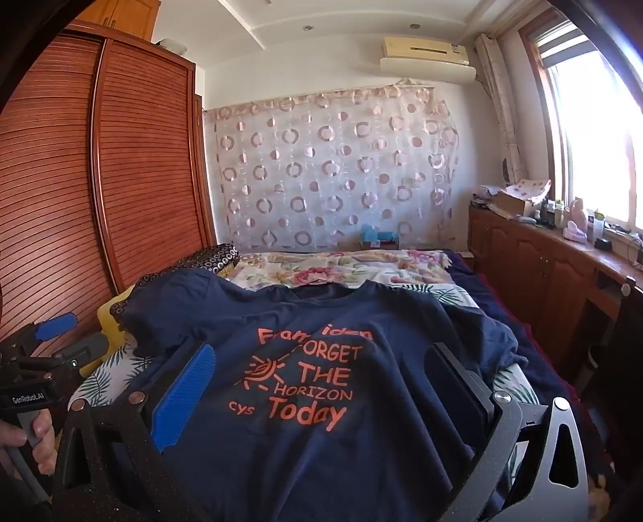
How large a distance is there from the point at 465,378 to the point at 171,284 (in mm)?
435

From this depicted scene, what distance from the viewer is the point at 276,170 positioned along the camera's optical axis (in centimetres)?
210.0

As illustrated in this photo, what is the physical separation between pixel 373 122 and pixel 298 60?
3.090 feet

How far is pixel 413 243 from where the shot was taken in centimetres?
208.2

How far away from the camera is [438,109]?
161.3 centimetres

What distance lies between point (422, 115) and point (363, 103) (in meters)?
0.515

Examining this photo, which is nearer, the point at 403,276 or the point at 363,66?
the point at 403,276

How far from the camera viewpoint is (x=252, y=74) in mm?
1777

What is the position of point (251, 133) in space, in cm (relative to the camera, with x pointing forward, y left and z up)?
(200.5, 62.0, 131.1)

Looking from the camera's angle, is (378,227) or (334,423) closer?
(334,423)

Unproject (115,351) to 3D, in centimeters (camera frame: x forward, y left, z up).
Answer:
(31.5, 34.8, -12.9)

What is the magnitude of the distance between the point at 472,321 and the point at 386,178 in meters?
1.926

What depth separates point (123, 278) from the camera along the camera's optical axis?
0.851 metres

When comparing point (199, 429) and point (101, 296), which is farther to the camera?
point (101, 296)

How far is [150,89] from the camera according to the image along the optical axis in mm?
806

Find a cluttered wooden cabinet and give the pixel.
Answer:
(543, 257)

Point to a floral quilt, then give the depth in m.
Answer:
(342, 273), 1.232 m

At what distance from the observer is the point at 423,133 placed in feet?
5.690

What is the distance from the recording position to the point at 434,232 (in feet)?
6.573
